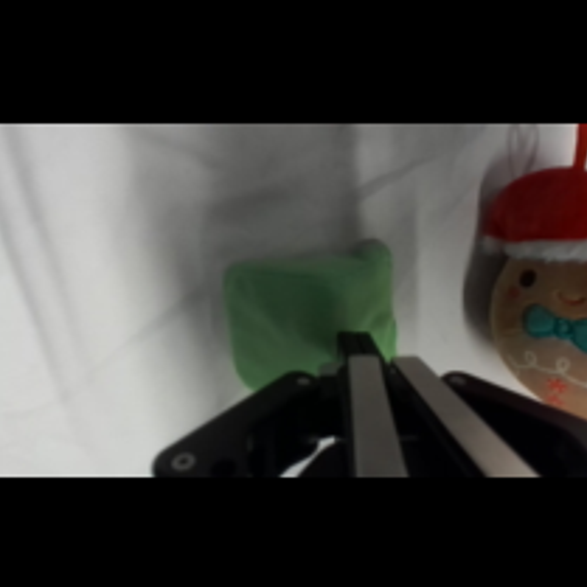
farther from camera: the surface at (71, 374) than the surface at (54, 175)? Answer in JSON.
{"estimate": true}
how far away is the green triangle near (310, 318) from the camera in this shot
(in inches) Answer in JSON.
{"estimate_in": 6.9}
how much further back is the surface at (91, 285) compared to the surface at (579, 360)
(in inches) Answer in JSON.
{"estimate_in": 1.6}
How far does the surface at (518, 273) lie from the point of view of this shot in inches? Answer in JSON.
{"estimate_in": 7.2}
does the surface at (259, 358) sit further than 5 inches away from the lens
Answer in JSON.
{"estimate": true}
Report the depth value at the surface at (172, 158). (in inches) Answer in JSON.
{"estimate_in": 7.3}
